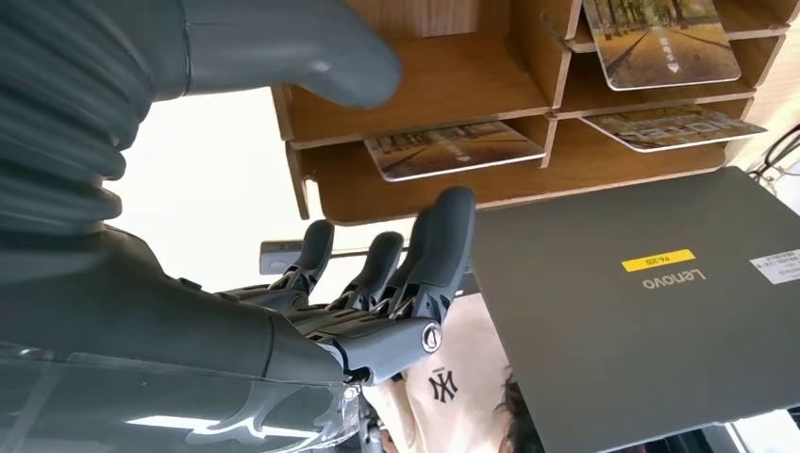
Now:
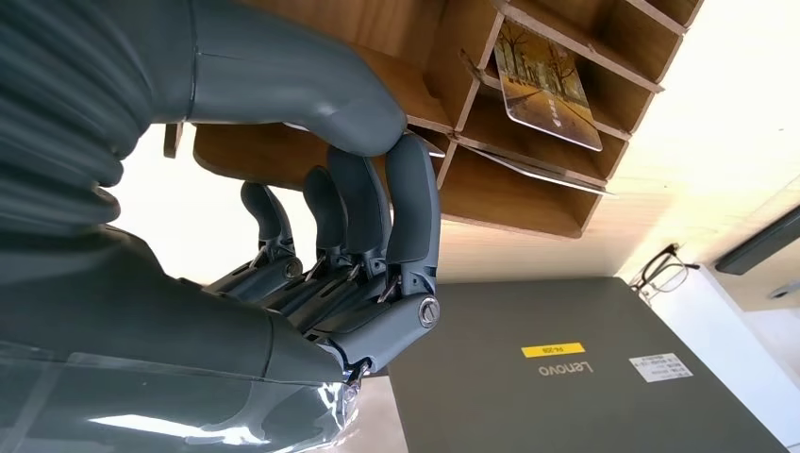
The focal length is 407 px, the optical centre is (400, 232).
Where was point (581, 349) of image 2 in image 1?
[691, 256]
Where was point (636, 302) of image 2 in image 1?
[758, 193]
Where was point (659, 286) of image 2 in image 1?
[786, 168]
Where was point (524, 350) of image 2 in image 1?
[624, 264]
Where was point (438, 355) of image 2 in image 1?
[532, 280]
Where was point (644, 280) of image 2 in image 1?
[768, 164]
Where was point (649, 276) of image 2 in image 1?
[774, 158]
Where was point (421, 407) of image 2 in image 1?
[522, 334]
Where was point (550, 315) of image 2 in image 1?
[652, 222]
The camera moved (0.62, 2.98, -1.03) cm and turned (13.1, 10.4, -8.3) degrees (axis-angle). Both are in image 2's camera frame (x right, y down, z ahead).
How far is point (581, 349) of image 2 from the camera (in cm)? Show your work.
In image 1: (691, 256)
Lens distortion: small
Without the rotation = (691, 256) rotated by (-13.1, -10.4, 8.3) degrees = (590, 380)
Shift in y = 380 - 349 = 31 px
Pixels from centre = 380 - 232 = 148 px
Depth = (focal length * move down - pixels from centre * move ahead) / shift = (407 * 2.98 - 148 * (-1.03)) / 31 = (1212.86 - (-152.44)) / 31 = 1365.3 / 31 = 44.0 cm
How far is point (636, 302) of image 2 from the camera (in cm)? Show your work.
In image 1: (758, 193)
Lens distortion: small
Without the rotation = (758, 193) rotated by (-13.1, -10.4, 8.3) degrees = (644, 327)
Shift in y = 327 - 302 = 25 px
Pixels from centre = 327 - 232 = 95 px
Depth = (focal length * move down - pixels from centre * move ahead) / shift = (407 * 2.98 - 95 * (-1.03)) / 25 = (1212.86 - (-97.85)) / 25 = 1310.71 / 25 = 52.4 cm
